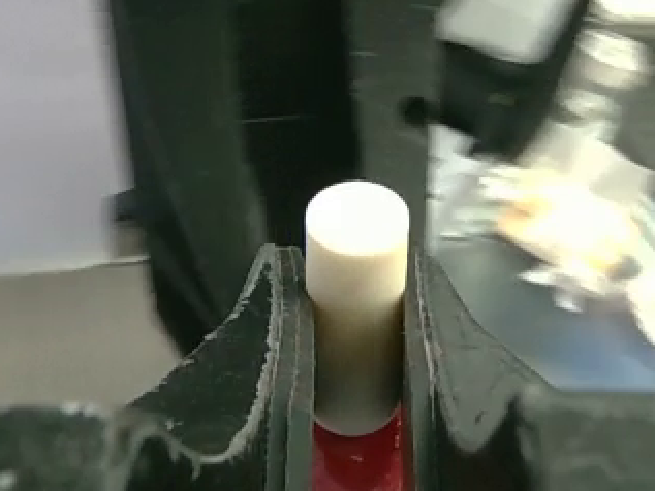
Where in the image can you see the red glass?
(356, 481)

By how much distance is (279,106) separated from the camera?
17.6 cm

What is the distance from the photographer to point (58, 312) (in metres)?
0.748

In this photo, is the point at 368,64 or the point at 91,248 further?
the point at 91,248

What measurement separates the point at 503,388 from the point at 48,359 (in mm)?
682

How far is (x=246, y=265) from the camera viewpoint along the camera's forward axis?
0.158 metres

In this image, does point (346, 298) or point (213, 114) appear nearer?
point (346, 298)

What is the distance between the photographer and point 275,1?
16.3 cm

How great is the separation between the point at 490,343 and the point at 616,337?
2.559 feet

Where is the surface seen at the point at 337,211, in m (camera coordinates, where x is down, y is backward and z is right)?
(-0.005, -0.109, 0.002)

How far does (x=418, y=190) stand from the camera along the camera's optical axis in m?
0.163

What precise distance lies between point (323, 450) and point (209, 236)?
48 mm

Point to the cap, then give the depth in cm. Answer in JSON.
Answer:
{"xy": [356, 265], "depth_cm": 10.6}

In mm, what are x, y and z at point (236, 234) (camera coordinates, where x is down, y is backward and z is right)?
(-2, -157, -17)

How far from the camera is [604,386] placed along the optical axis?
2.554ft

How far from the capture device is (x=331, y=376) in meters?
0.120

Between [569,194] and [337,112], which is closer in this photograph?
[337,112]

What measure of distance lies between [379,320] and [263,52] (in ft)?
0.256

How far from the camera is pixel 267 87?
6.81 inches
